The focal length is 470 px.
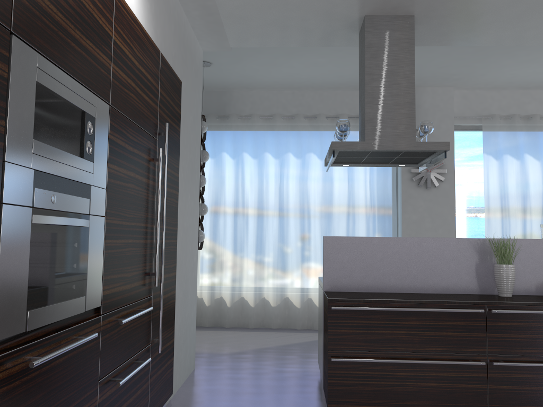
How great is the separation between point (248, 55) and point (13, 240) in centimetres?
468

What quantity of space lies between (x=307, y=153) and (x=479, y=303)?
3997mm

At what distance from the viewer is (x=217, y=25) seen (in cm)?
426

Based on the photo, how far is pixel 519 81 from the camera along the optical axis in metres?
6.52

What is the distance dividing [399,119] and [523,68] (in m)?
3.16

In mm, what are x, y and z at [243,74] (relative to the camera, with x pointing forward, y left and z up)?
(6374, 377, 1750)

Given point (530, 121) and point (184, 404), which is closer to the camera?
point (184, 404)

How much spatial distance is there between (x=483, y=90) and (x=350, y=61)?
2.37 m

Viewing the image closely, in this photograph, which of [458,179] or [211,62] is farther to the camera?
[458,179]

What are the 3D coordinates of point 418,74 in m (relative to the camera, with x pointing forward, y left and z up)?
(6.31, -1.97, 1.72)

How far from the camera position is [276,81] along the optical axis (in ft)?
21.8

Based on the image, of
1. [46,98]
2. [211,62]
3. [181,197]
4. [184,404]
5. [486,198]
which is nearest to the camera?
[46,98]

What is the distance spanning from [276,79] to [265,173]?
133 centimetres

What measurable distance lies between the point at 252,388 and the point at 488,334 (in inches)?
76.4

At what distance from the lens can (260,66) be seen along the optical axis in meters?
6.07

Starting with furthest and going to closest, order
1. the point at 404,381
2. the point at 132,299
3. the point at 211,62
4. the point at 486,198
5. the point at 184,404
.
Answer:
the point at 486,198 → the point at 211,62 → the point at 184,404 → the point at 404,381 → the point at 132,299

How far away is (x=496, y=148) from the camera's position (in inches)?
264

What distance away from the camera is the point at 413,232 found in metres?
6.64

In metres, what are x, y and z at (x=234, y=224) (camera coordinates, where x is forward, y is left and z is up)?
(6.80, 0.54, -0.31)

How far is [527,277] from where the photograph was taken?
374 cm

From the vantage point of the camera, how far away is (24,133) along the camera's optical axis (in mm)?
1551

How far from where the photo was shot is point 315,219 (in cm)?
679

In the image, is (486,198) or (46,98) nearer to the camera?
(46,98)
